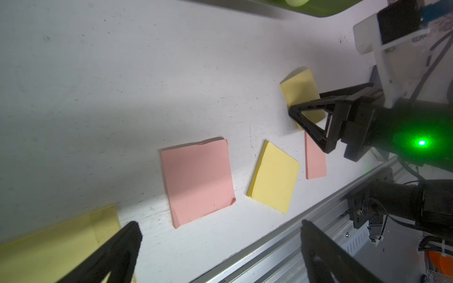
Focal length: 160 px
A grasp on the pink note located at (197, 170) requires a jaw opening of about 77 mm.
